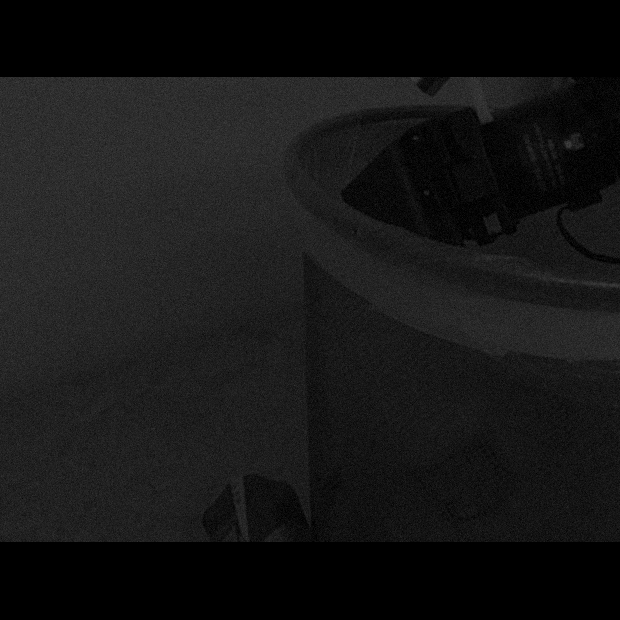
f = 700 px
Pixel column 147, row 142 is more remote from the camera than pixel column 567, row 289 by 386 millimetres.
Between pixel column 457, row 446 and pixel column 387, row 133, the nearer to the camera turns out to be pixel column 457, row 446.
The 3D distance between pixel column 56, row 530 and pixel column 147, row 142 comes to 332 millimetres.
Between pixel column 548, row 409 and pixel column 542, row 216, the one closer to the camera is pixel column 548, row 409.
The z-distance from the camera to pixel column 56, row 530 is 507 millimetres.
